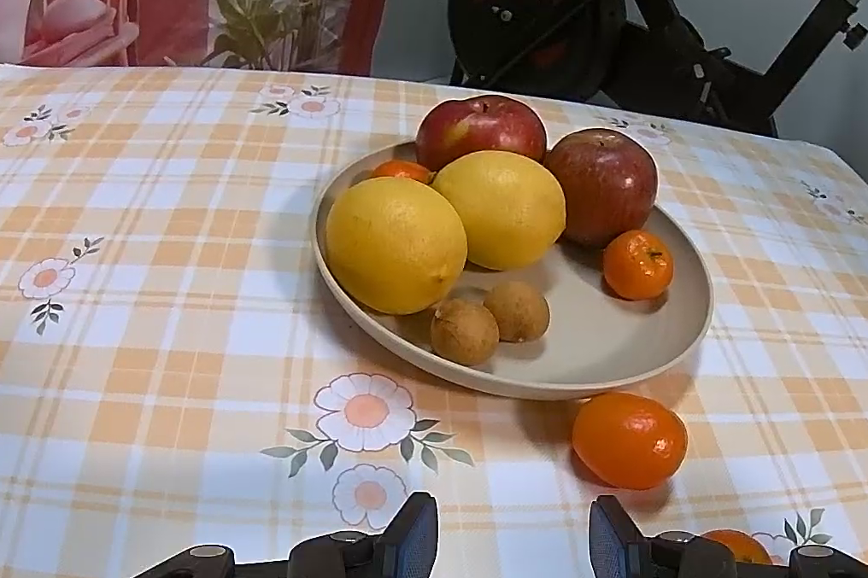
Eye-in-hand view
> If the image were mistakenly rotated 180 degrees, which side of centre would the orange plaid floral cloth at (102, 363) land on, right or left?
right
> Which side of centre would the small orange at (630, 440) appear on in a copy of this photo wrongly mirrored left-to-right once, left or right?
left
